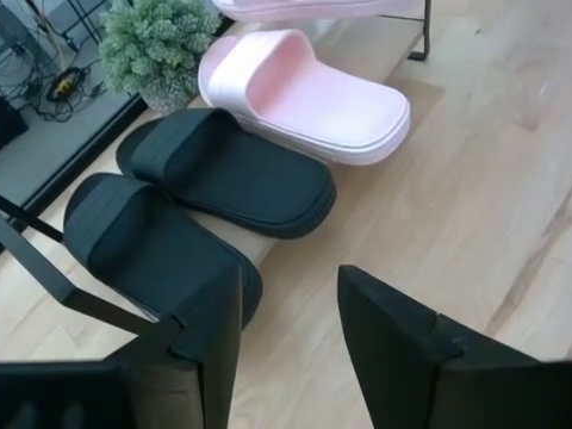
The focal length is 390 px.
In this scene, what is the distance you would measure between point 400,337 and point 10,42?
9.615 feet

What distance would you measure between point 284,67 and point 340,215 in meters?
0.150

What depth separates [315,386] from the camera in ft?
0.997

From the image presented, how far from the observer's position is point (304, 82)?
1.210 feet

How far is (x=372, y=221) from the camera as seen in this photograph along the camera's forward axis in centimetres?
36.7

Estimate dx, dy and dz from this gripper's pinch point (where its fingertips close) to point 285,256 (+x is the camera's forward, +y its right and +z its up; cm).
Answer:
(25.9, -0.3, -2.0)

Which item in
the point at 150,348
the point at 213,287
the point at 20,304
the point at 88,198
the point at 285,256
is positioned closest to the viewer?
the point at 150,348

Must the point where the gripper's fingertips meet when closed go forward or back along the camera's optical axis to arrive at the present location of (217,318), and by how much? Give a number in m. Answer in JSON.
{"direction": "back", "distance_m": 0.038}

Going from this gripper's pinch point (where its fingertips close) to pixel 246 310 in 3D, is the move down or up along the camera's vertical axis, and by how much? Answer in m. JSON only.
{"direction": "down", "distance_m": 0.047}

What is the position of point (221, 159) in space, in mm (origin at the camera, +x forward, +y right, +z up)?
(342, -59, 49)

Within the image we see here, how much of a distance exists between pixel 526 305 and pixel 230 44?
1.205 ft

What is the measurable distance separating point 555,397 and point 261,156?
30.8cm

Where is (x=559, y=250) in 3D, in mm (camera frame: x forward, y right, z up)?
(315, 213, -28)

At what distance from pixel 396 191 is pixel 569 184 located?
0.455 feet

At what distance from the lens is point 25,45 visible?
222.2 cm

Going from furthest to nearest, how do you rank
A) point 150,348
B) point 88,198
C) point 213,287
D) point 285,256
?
point 285,256 > point 88,198 > point 213,287 > point 150,348

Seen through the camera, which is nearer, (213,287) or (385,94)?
(213,287)

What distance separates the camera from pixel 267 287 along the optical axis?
1.170 ft

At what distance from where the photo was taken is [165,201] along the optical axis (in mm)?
324

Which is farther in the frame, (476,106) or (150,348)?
(476,106)

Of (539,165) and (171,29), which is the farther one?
(171,29)

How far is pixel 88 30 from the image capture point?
2.465 metres

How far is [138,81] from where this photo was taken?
1.398 feet

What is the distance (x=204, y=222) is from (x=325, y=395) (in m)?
0.170

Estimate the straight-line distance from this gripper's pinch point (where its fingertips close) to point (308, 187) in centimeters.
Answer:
20.0

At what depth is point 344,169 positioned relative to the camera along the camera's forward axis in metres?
0.404

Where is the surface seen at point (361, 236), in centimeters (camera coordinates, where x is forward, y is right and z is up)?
(36.1, 6.9, -2.0)
